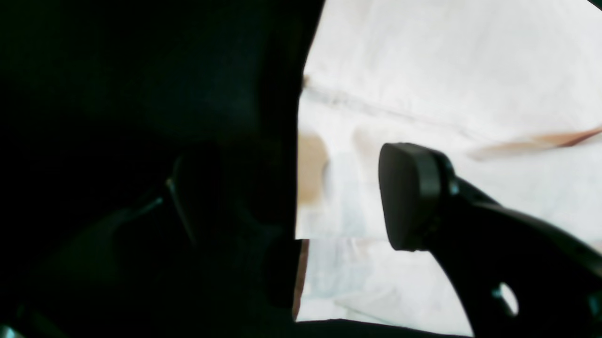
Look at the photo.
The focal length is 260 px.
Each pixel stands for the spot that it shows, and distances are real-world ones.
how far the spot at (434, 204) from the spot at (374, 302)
127 mm
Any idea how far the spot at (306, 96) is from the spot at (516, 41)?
119 mm
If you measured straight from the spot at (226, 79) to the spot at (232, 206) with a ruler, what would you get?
79 mm
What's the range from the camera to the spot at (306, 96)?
136 mm
